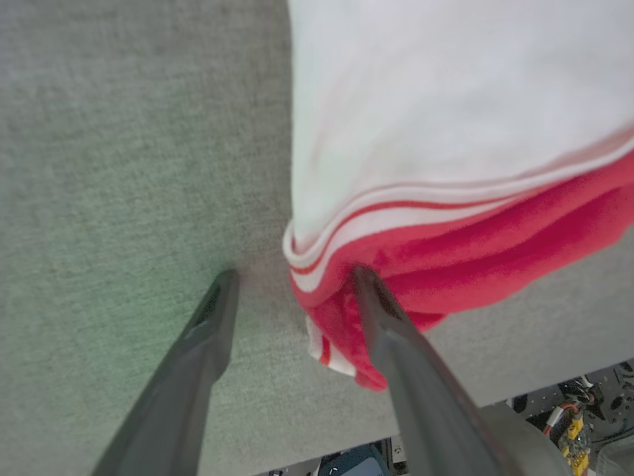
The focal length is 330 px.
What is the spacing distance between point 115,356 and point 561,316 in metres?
0.187

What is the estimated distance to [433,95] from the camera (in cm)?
9.1

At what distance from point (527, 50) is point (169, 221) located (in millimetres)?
117

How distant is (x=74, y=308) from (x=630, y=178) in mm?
195

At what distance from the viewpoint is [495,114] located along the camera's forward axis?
9.7cm

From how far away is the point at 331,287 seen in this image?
0.104 metres

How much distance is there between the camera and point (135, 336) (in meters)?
0.111

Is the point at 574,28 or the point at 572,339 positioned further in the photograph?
the point at 572,339

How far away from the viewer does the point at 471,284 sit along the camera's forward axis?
11.7 cm

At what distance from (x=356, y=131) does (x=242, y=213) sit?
0.139 ft

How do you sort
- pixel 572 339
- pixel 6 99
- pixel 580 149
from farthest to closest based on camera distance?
1. pixel 572 339
2. pixel 580 149
3. pixel 6 99

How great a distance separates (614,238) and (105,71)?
0.587ft

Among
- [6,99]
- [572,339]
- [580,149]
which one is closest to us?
[6,99]

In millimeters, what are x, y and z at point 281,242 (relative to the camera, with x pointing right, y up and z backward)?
(-12, -1, -107)

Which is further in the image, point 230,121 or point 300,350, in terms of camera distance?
point 300,350

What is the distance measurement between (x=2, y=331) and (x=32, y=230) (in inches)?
1.60

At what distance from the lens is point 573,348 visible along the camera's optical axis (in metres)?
0.166

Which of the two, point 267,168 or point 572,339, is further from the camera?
point 572,339

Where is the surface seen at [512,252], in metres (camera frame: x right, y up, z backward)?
(0.069, -0.005, -0.118)

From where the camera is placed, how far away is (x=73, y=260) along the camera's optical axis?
0.097 m

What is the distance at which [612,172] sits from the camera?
112mm

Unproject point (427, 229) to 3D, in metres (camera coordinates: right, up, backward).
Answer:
(0.035, 0.003, -0.105)

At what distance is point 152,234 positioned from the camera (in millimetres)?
99
